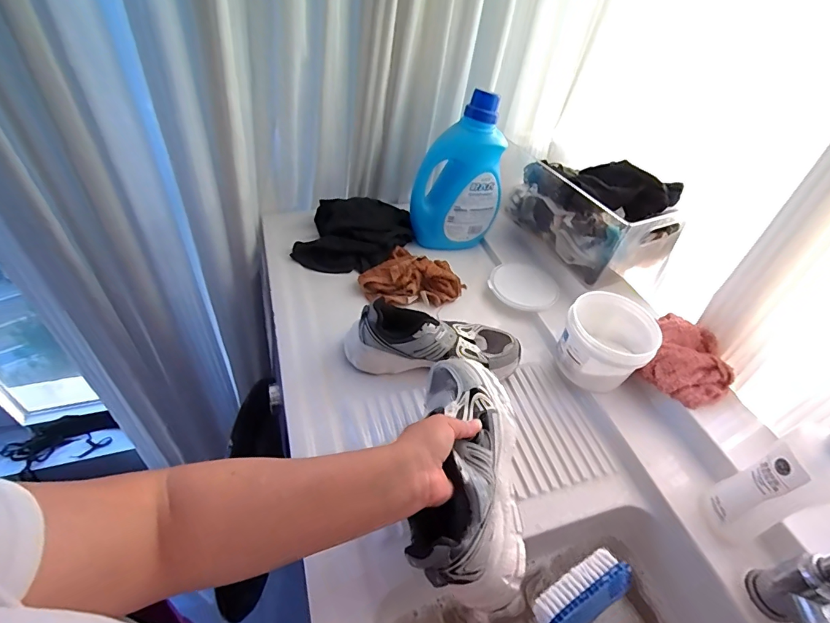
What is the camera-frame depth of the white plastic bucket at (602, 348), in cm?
63.3
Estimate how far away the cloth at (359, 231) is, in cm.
78.5
